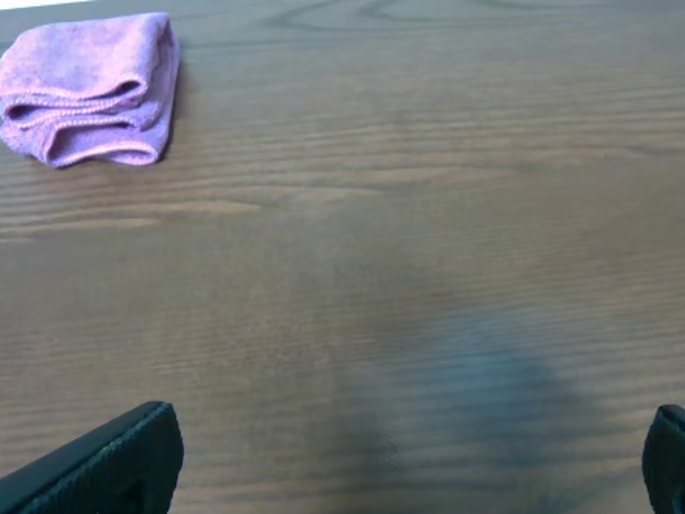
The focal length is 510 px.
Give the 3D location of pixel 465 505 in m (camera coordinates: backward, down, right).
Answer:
(-0.196, 0.098, 0.049)

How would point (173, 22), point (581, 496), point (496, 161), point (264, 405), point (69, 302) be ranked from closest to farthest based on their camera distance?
1. point (581, 496)
2. point (264, 405)
3. point (69, 302)
4. point (496, 161)
5. point (173, 22)

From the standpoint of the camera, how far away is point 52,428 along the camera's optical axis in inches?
9.65

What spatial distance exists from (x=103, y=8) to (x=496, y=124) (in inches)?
16.76

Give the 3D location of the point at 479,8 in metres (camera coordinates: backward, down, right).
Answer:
(-0.458, -0.233, 0.129)

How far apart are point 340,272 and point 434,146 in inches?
4.70

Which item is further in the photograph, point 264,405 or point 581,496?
point 264,405

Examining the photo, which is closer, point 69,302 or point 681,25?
point 69,302

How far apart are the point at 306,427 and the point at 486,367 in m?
0.09

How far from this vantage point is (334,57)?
1.402 ft

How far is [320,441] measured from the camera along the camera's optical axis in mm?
222

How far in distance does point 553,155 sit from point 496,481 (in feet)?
0.69

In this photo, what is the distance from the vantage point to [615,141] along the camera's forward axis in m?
0.32

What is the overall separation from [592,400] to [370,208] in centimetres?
16.2

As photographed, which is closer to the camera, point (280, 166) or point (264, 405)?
point (264, 405)

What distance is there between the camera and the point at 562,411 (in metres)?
0.21

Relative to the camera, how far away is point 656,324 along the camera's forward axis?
0.23 meters

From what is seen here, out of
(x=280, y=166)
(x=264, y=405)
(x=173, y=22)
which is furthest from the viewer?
(x=173, y=22)

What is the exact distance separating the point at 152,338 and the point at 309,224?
0.341ft

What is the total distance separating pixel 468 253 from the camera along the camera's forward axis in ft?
0.91

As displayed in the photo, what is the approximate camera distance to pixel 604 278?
253 millimetres

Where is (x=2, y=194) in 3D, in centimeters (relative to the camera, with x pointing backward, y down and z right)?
(-35.8, -4.1, -22.0)

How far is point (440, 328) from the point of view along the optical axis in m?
0.25
